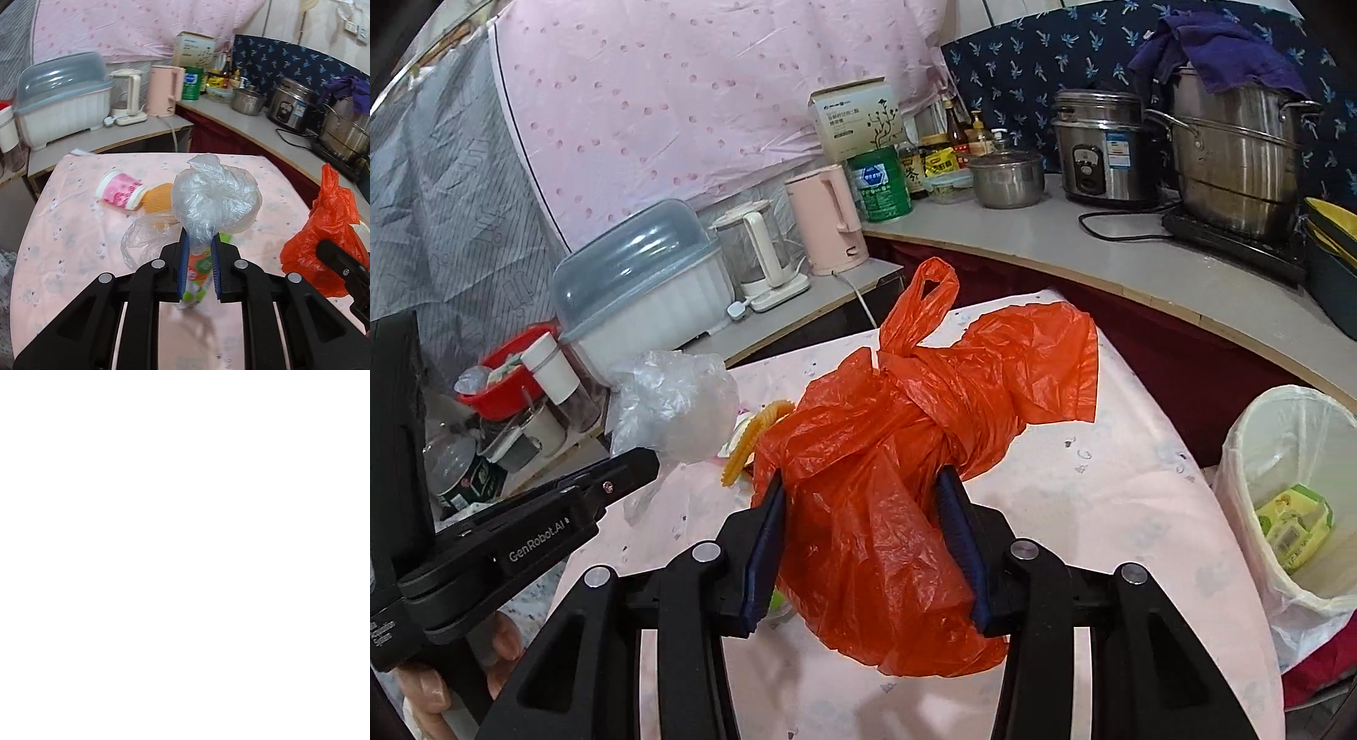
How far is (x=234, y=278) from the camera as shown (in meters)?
0.069

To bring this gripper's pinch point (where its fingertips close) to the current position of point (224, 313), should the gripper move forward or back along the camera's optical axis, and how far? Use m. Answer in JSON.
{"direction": "forward", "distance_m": 0.069}

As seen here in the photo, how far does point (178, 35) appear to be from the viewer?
0.614 meters

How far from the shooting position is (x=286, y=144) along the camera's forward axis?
0.602 meters

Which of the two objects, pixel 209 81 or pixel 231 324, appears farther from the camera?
pixel 209 81

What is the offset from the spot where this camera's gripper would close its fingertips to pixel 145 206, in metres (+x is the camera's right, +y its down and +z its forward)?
(-0.082, 0.005, 0.182)

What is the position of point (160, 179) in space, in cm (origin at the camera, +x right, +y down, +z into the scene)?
(-5.8, -1.3, 40.5)

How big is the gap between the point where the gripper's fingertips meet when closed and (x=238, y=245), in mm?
197

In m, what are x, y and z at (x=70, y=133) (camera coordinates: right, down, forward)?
(-0.440, -0.192, 0.545)

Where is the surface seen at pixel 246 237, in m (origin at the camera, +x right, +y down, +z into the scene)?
(0.116, 0.099, 0.308)

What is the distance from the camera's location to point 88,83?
0.487 m

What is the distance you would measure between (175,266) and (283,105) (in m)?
0.883

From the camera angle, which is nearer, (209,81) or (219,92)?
(219,92)

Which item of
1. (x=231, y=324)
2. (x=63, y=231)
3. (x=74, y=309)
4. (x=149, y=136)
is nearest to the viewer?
(x=74, y=309)

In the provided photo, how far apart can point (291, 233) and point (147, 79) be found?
96.9 centimetres

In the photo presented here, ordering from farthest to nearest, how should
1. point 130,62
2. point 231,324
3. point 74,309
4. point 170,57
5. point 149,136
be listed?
point 170,57 → point 130,62 → point 149,136 → point 231,324 → point 74,309

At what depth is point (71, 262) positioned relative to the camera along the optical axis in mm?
227

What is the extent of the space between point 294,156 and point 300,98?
0.362m

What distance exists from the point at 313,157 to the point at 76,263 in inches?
31.66

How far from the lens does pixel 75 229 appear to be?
0.276m

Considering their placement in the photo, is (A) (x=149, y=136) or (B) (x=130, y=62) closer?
(A) (x=149, y=136)

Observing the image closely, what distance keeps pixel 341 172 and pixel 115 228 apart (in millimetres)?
823

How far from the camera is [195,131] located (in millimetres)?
885

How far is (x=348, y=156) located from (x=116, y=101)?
1.094 m

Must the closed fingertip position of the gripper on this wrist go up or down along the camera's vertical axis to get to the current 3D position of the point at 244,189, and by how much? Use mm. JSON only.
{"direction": "up", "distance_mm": 31}

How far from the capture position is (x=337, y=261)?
0.085 metres

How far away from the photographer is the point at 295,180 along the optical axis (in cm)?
54.4
